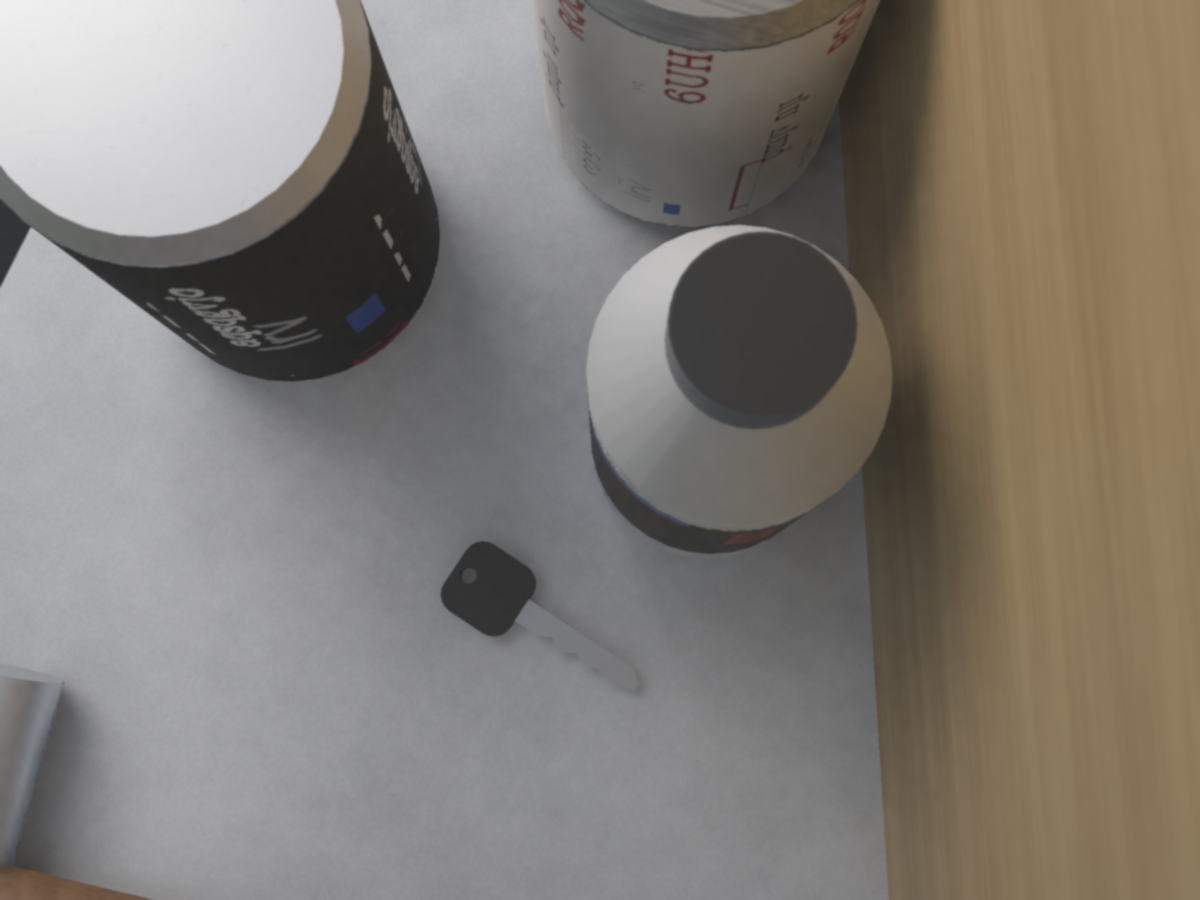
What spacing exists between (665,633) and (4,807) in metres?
0.157

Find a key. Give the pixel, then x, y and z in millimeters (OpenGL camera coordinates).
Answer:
[512, 604], at (-21, -38, -328)

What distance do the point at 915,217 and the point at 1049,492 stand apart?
0.092 m

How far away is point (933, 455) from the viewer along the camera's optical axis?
0.862 feet

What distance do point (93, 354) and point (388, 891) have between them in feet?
0.501

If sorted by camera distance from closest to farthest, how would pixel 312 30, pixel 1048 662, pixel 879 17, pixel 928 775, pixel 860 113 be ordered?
pixel 1048 662 < pixel 312 30 < pixel 928 775 < pixel 879 17 < pixel 860 113

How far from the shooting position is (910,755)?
0.292 meters

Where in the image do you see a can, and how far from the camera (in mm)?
[223,171], 233 mm

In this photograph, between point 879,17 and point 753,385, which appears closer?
point 753,385

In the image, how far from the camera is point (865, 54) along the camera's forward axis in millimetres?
314

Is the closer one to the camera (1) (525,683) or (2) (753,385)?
(2) (753,385)

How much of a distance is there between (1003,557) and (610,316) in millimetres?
82

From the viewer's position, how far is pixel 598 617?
330 mm

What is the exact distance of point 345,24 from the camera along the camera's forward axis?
23.7 cm

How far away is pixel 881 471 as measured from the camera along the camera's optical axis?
31.2 centimetres

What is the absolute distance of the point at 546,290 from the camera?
34.3cm

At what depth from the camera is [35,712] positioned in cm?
30.9

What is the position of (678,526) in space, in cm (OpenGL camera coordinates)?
(1.6, -1.5, -26.9)

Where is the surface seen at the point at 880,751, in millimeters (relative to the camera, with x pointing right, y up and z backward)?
(68, -73, -324)
